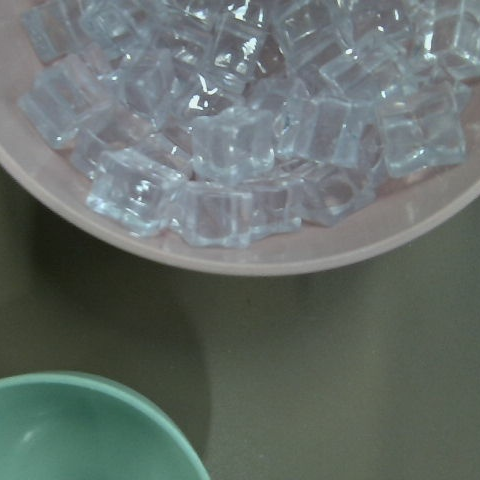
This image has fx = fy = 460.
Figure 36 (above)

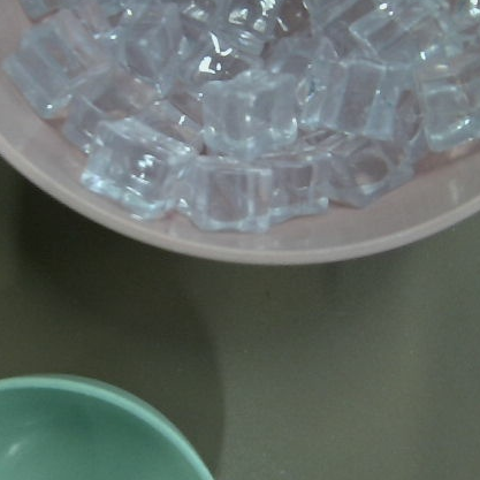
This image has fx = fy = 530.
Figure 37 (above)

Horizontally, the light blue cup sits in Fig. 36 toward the left.
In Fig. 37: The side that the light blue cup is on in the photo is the left.
